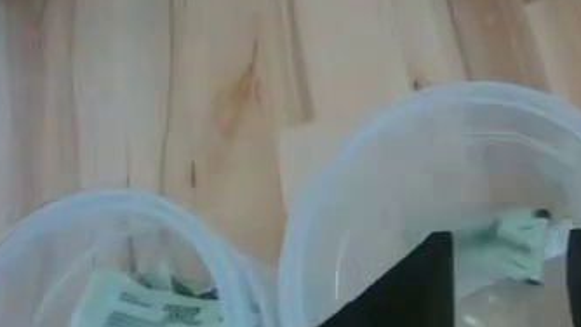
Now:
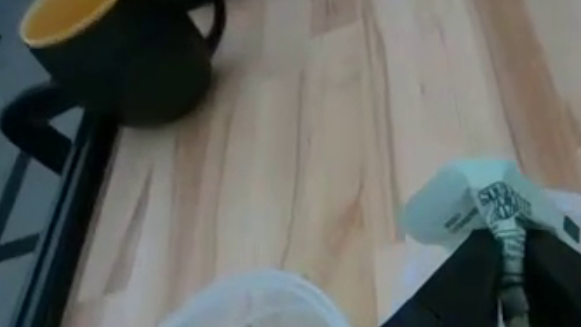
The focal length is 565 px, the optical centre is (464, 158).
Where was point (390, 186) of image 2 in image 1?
[292, 50]
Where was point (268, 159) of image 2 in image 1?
[133, 11]
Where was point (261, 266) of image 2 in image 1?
[136, 151]
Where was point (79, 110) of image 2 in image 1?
out of view
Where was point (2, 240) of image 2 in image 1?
out of view
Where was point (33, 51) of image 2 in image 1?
out of view
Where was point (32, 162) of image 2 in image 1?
out of view
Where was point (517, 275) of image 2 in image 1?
on the gripper
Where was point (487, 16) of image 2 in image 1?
out of view
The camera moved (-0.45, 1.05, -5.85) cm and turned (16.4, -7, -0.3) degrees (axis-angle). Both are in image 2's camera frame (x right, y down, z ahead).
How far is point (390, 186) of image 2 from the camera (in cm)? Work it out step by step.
Match in image 1: (292, 50)
Lens distortion: small
Corrected for the turn = (292, 50) rotated by (-16.4, 7, 0.3) degrees = (367, 213)
Shift in y = 213 - 186 = 27 px
Pixels from centre = 213 - 158 = 55 px
Depth = (focal length * move down - pixels from centre * move ahead) / shift = (565 * 1.05 - 55 * (-5.85)) / 27 = (593.25 - (-321.75)) / 27 = 915 / 27 = 33.9 cm
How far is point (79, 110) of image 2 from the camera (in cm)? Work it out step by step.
Match in image 1: out of view, so can't triangulate
Depth ~ 47.3 cm
